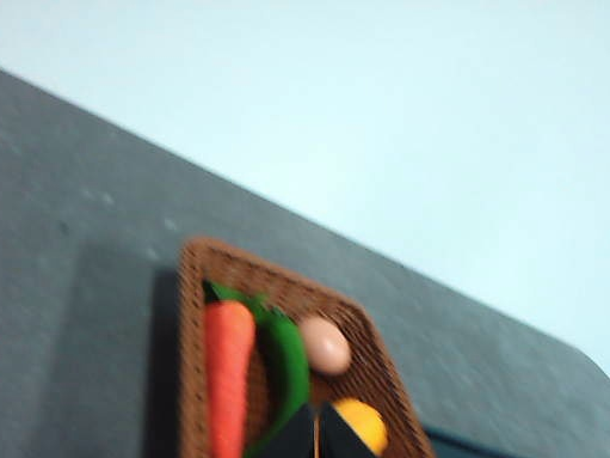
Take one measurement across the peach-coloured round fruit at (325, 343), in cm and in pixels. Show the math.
True size ~ 5.6 cm
Edge pixels: (318, 316), (335, 375)
Size in the image = sqrt((335 - 318)**2 + (375 - 316)**2) = 61 px
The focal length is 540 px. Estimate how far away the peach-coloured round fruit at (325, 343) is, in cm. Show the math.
Depth = focal length * true size / size in the image = 540 * 5.6 / 61 = 49.6 cm
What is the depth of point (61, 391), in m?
0.33
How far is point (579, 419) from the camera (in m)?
0.84
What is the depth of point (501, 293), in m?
1.02
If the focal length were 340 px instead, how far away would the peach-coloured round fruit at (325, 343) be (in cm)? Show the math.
Depth = focal length * true size / size in the image = 340 * 5.6 / 61 = 31.2 cm
